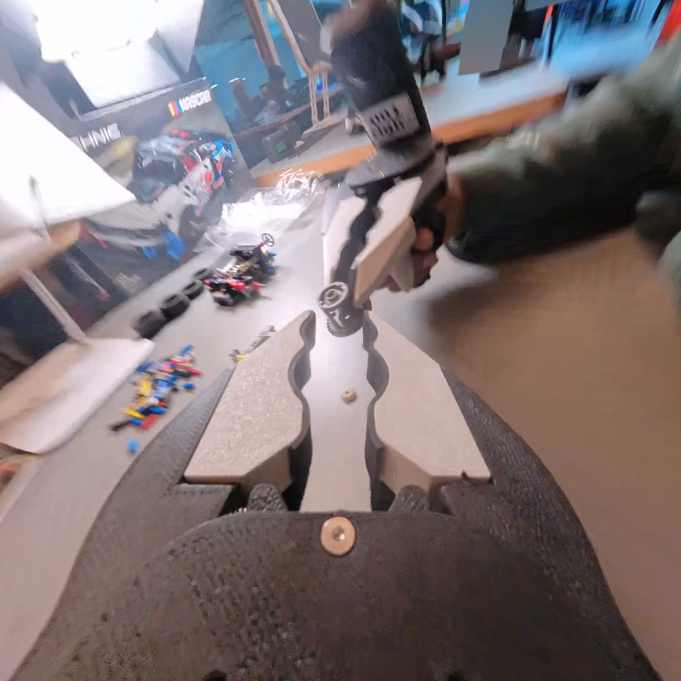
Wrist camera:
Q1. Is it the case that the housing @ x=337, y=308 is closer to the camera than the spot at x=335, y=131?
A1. yes

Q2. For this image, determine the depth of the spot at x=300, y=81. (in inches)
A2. 52.8 inches

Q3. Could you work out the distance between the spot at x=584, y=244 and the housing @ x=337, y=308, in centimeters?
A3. 29.3 centimeters

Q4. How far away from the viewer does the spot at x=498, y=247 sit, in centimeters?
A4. 30.7 centimeters

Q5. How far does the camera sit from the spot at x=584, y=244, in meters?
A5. 0.292 meters

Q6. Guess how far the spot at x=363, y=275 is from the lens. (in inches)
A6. 6.6 inches

